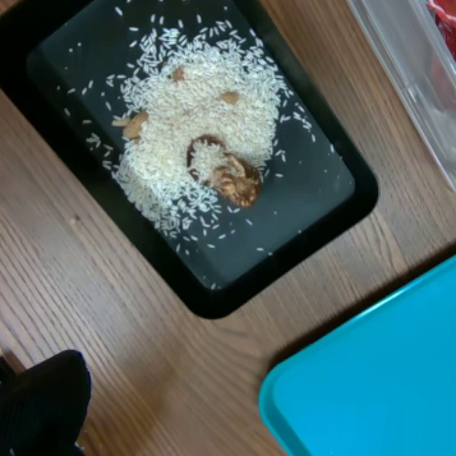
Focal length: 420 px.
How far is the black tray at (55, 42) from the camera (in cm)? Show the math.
Actual span ≈ 20.0 cm
Opposite edges: (91, 194), (279, 35)
Apparent span = √((279 - 91)² + (194 - 35)²) = 246 px
Depth = focal length × actual span / apparent span = 420 × 20.0 / 246 = 34.1 cm
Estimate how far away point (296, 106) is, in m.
0.346
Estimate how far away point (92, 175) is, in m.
0.341
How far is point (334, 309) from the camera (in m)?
0.391
